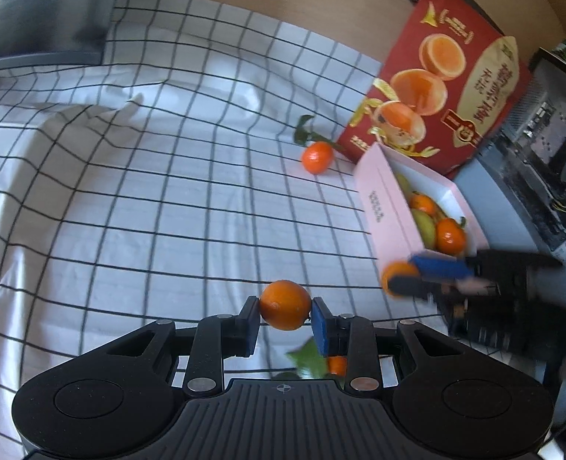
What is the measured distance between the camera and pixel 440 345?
0.237 ft

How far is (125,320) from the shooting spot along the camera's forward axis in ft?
0.562

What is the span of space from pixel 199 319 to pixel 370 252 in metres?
0.214

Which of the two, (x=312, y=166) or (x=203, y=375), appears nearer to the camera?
(x=203, y=375)

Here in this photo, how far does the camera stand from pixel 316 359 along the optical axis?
17.6cm

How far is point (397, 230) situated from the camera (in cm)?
29.4

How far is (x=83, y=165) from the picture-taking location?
0.231m

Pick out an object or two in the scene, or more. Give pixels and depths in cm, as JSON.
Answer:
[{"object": "leafy mandarin", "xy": [316, 156], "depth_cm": 34.9}, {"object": "red orange-printed carton", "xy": [441, 85], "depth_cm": 32.3}, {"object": "green leaf", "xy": [311, 361], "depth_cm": 17.6}, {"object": "pink box", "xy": [384, 211], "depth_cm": 32.4}]

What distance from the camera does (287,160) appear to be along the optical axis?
0.373 meters

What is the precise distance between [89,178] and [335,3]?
41.1 centimetres

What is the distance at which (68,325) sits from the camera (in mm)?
147

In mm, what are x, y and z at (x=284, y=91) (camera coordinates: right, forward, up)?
(3, 379, 208)

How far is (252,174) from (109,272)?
0.648 ft

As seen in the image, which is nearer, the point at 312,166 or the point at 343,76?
the point at 312,166

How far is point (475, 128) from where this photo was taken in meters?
0.368

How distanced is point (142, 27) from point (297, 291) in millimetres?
391

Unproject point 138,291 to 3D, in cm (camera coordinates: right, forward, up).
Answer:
(-11.2, 18.9, -4.7)

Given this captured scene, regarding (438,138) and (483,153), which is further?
(483,153)
